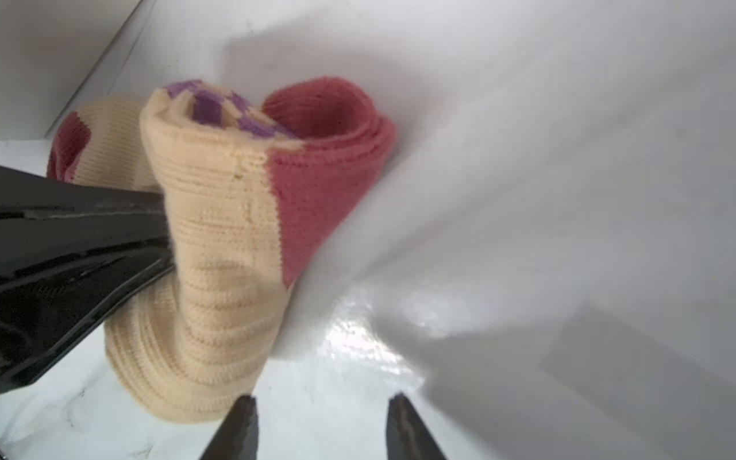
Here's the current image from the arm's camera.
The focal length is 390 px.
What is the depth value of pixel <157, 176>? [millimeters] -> 82
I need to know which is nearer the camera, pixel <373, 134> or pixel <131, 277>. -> pixel <373, 134>
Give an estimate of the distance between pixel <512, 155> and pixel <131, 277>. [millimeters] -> 108
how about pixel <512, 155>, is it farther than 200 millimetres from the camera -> no
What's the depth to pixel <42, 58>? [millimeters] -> 140
